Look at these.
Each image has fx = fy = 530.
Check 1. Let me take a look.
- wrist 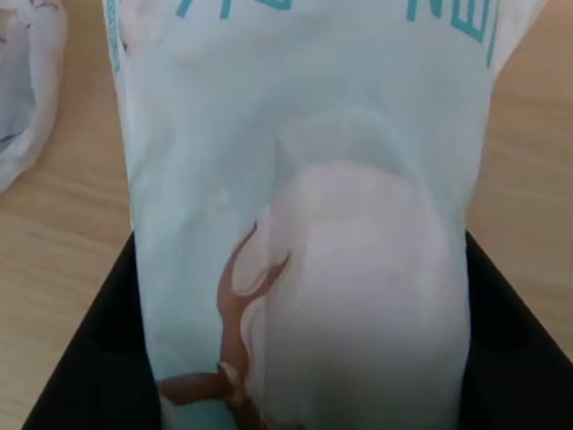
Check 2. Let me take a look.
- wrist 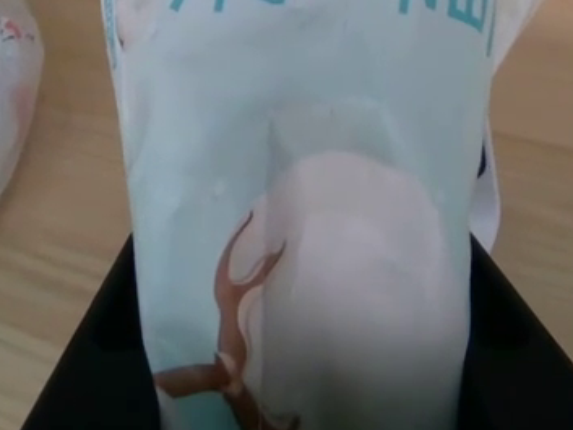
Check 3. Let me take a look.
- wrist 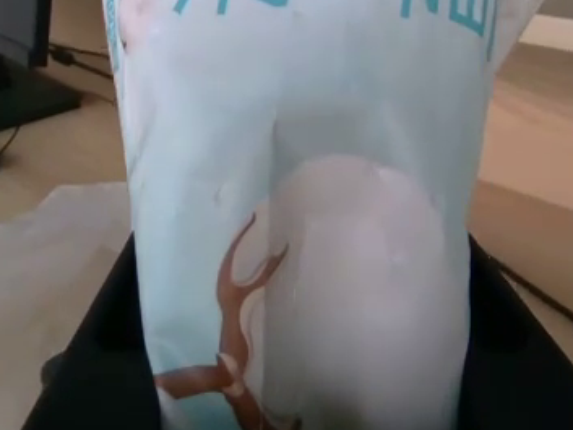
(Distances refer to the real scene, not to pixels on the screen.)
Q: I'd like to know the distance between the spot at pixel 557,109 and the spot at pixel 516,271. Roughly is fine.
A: Straight line: 5 inches.
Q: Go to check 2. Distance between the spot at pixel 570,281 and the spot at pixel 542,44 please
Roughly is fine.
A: I'd say 6 inches.
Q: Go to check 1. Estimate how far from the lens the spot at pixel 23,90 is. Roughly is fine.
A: Estimated at 10 inches.
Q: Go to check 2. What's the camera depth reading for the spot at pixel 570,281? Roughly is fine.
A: About 8 inches.
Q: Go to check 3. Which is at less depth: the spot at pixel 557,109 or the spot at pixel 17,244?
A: The spot at pixel 17,244 is closer to the camera.
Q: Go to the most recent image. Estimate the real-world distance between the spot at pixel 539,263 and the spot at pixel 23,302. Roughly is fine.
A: About 13 inches apart.
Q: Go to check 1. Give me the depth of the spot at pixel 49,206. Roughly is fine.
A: 8 inches from the camera.
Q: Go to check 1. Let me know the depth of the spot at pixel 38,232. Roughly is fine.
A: 8 inches or so.
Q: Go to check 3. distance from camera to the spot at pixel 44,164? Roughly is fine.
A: The depth is 18 inches.
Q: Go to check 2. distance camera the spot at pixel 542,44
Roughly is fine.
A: 12 inches from the camera.
